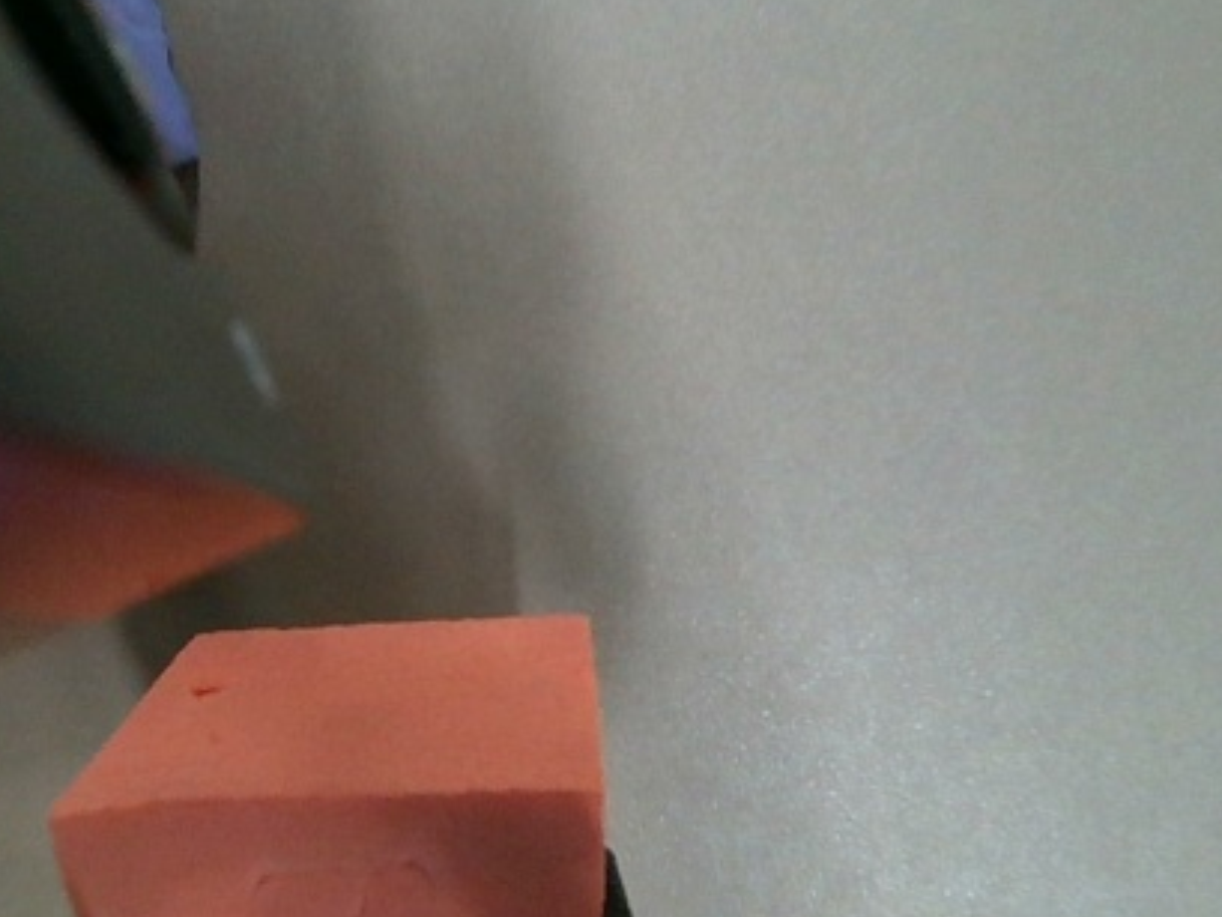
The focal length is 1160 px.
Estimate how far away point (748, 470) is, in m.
0.206
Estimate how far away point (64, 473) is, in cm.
15.1
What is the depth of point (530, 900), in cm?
11.7
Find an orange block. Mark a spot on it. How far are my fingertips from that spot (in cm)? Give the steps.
Where the fingertips would meet: at (367, 891), depth ≈ 16.4 cm
Orange block: at (333, 840), depth ≈ 11.7 cm
Forward = object depth − fingertip depth = 11.7 − 16.4 = -4.7 cm
Right of the fingertips ≈ 0.0 cm
Down from the fingertips ≈ -2.2 cm
Total distance = √(forward² + right² + down²) = √((-4.7)² + 0.0² + (-2.2)²) = 5.2 cm
